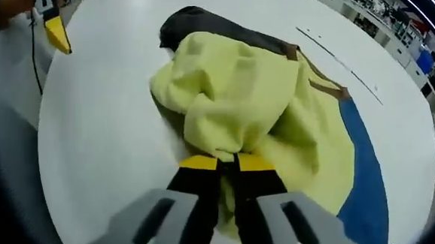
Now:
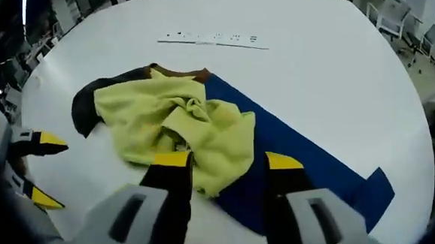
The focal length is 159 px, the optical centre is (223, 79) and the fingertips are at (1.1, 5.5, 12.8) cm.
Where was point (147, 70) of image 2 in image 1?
[291, 49]
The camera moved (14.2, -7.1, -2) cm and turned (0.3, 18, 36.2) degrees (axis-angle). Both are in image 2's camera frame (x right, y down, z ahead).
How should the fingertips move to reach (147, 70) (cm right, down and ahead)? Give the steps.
Match in image 1: (291, 49)
Lens distortion: too large to triangulate
Estimated depth ≈ 29.8 cm
Right of the camera ≈ -15.7 cm
Down from the camera ≈ -1.7 cm
Offset = (right, down, depth) - fingertips = (-15.7, -1.7, 29.8) - (1.1, 5.5, 12.8) = (-16.8, -7.2, 17.0) cm
Would closing now pinch that exact spot? no
